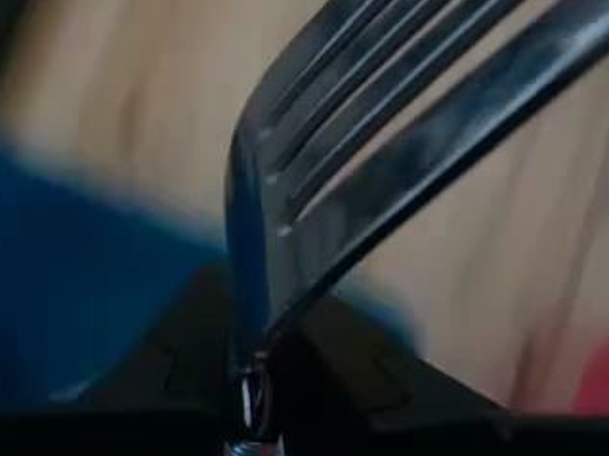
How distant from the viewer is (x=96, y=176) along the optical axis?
0.834ft

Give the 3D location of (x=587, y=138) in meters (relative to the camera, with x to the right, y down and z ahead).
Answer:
(0.105, -0.034, 0.249)

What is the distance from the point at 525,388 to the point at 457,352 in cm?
2.6

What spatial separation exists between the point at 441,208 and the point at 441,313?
4.0 cm

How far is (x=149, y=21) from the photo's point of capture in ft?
0.863

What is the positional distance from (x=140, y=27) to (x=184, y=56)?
0.083 feet

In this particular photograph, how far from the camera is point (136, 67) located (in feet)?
0.854

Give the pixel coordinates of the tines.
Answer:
(485, 12)

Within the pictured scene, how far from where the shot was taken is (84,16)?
265mm

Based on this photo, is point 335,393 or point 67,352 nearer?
point 335,393

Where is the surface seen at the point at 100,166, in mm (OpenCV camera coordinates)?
(-88, -26, 255)

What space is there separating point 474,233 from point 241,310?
0.181 meters

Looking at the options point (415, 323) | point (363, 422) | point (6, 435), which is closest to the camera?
point (6, 435)

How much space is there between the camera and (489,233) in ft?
0.806

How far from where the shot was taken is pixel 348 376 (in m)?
0.070

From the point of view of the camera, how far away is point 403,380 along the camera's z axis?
0.069 meters

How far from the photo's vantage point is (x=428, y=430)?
0.173 feet

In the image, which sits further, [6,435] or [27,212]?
[27,212]
